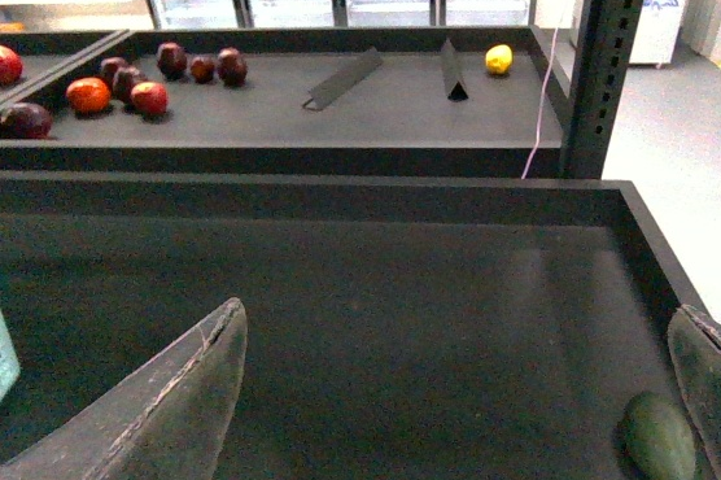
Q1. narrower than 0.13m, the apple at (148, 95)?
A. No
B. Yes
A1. B. Yes

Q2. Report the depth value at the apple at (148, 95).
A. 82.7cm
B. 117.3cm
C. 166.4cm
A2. B. 117.3cm

